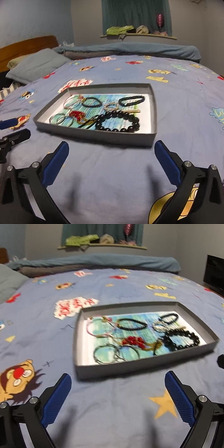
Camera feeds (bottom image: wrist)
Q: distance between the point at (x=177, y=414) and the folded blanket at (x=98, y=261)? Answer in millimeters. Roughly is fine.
1201
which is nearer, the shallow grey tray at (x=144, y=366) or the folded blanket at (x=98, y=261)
shallow grey tray
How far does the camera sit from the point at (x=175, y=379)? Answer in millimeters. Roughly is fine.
89
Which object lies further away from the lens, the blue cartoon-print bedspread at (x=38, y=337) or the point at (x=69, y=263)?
point at (x=69, y=263)
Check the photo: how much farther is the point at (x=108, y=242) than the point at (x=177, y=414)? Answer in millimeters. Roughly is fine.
1699
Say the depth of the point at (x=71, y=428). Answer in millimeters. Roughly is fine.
117
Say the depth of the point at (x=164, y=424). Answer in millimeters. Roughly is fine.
123
